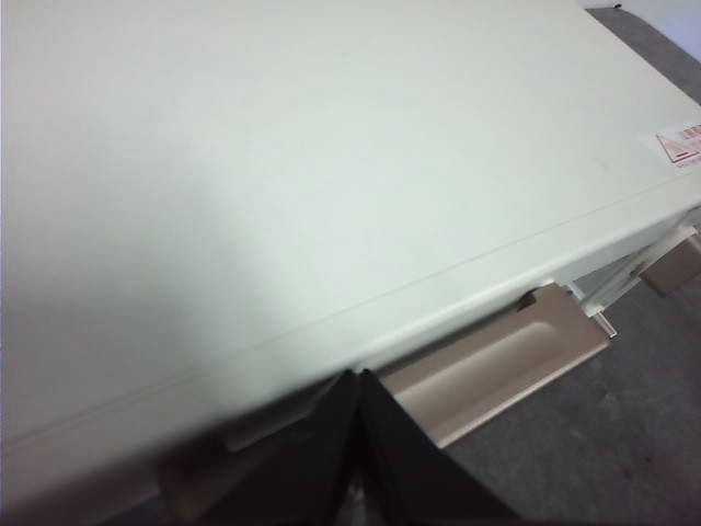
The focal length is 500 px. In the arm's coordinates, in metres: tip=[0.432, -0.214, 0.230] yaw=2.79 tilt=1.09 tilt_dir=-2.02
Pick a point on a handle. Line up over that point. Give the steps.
Handle: pixel (493, 367)
Where the gripper would land: (362, 383)
Error right in the image ≈ 0.040 m
Error up in the image ≈ 0.013 m
Image right, in the arm's axes = (cos(yaw), sin(yaw)) = (cos(2.79), sin(2.79)) = (-0.939, 0.344)
Image up, in the arm's axes = (-sin(yaw), cos(yaw)) = (-0.344, -0.939)
Move = error right × image right + error up × image up = 0.040 × (-0.939, 0.344) + 0.013 × (-0.344, -0.939) = (-0.042, 0.002) m
Target = tip + move = (0.432, -0.214) + (-0.042, 0.002) = (0.390, -0.212) m
Distance to move = √((-0.042)² + 0.002²) = 0.042 m
Lined up already (within 0.02 m)? 0.042 ≥ 0.02, so no
